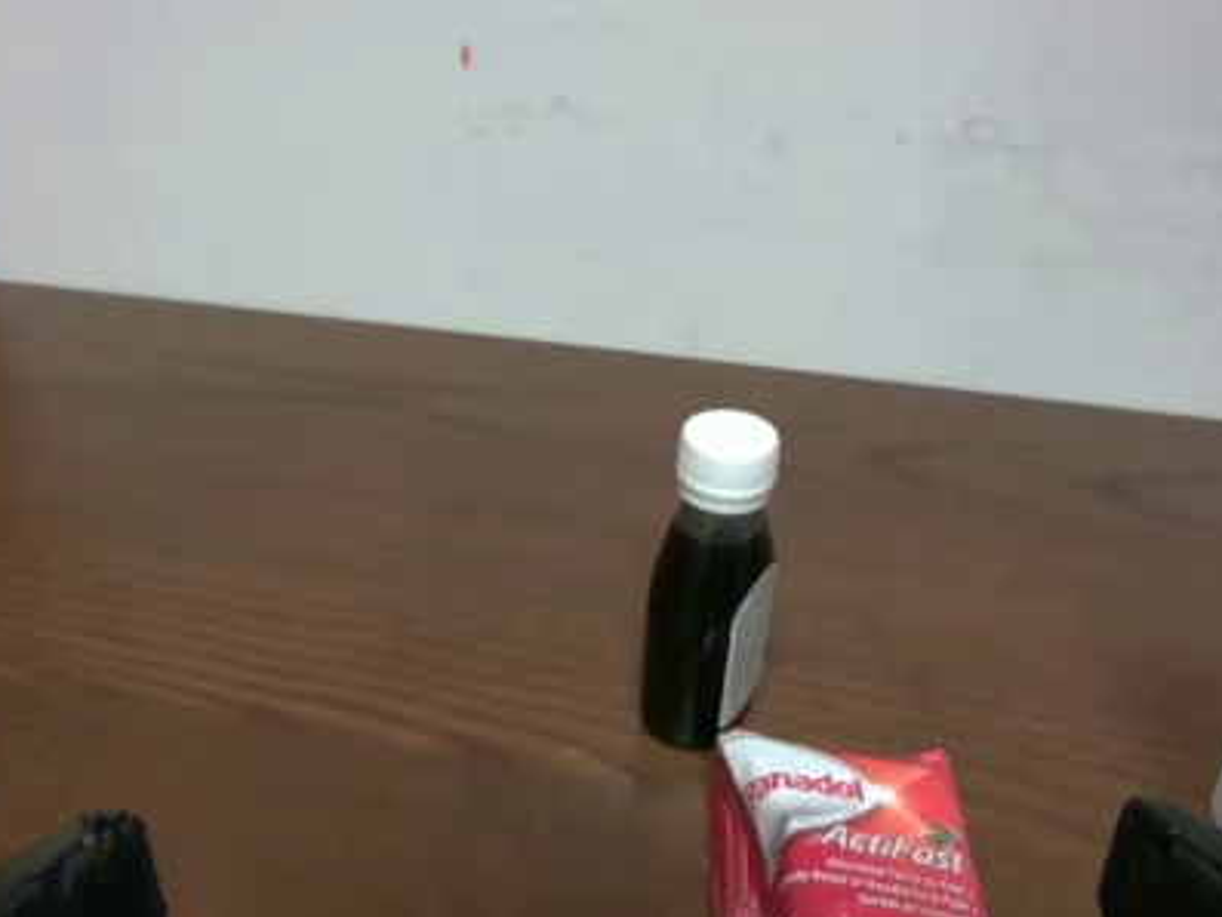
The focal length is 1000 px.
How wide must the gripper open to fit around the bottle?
About 3.8 centimeters, judging by the image.
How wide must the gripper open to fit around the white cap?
About 2.9 centimeters, judging by the image.
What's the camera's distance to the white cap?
Roughly 29.2 centimeters from the viewpoint.
